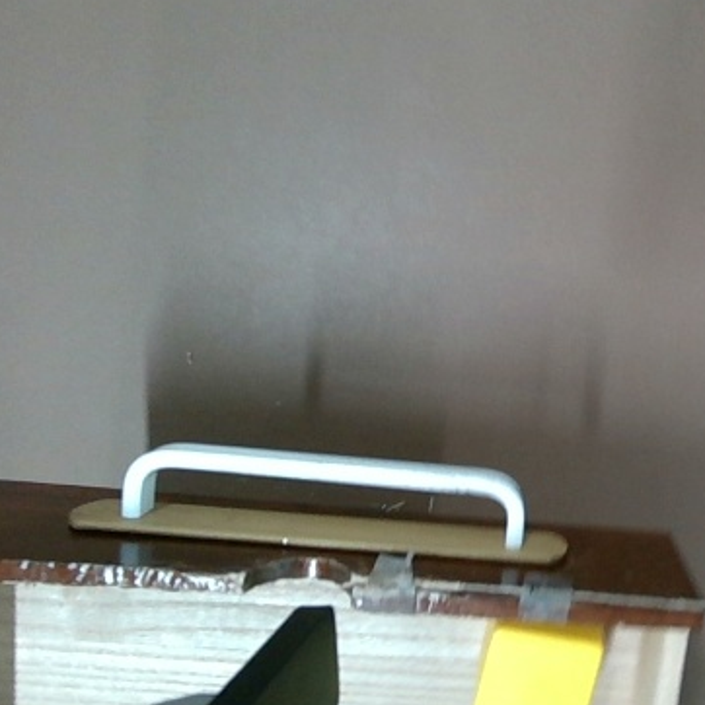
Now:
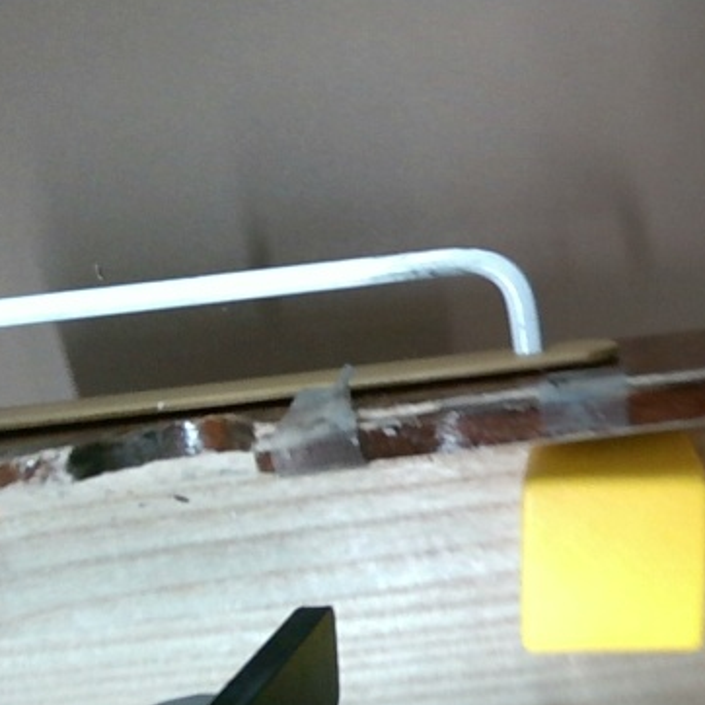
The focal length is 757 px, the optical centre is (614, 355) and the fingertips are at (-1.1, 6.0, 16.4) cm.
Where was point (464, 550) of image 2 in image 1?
[436, 640]
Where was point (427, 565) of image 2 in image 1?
[409, 645]
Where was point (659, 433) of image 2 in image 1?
[582, 624]
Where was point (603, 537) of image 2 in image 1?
[536, 663]
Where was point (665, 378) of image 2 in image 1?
[592, 597]
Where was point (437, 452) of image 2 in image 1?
[457, 615]
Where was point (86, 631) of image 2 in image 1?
[168, 648]
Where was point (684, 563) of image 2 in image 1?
[579, 694]
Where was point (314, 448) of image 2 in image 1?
[388, 601]
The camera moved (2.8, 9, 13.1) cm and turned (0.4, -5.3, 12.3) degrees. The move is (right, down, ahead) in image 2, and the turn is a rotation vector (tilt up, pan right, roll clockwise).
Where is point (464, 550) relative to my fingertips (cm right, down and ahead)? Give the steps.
Match in image 1: (436, 640)
Lens distortion: small
With the camera's turn undone = (436, 640) rotated by (-0.4, 5.3, -12.3) degrees = (572, 666)
Shift in y = 666 - 550 = 116 px
Pixels from centre = 666 - 355 = 311 px
Depth = (focal length * move down - pixels from centre * move ahead) / shift = (757 * 9 - 311 * 13.1) / 116 = (6813 - 4074.1) / 116 = 2738.9 / 116 = 23.6 cm
Right of the camera = (x - centre x) * depth / focal length = (464 - 614) * 23.6 / 757 = -4.7 cm
Down from the camera = (y - centre y) * depth / focal length = (550 - 355) * 23.6 / 757 = 6.1 cm
From the fingertips = (right, down, depth) - fingertips = (-4.7, 6.1, 23.6) - (-1.1, 6.0, 16.4) = (-3.6, 0.1, 7.2) cm
Is that point where the fingertips would close? no
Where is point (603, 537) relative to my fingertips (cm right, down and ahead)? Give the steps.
Match in image 1: (536, 663)
Lens distortion: small
With the camera's turn undone = (536, 663) rotated by (-0.4, 5.3, -12.3) degrees = (674, 671)
Shift in y = 671 - 537 = 134 px
Pixels from centre = 671 - 355 = 316 px
Depth = (focal length * move down - pixels from centre * move ahead) / shift = (757 * 9 - 316 * 13.1) / 134 = (6813 - 4139.6) / 134 = 2673.4 / 134 = 20.0 cm
Right of the camera = (x - centre x) * depth / focal length = (603 - 614) * 20.0 / 757 = -0.3 cm
Down from the camera = (y - centre y) * depth / focal length = (537 - 355) * 20.0 / 757 = 4.8 cm
From the fingertips = (right, down, depth) - fingertips = (-0.3, 4.8, 20.0) - (-1.1, 6.0, 16.4) = (0.8, -1.2, 3.6) cm
Is that point where the fingertips would close? no
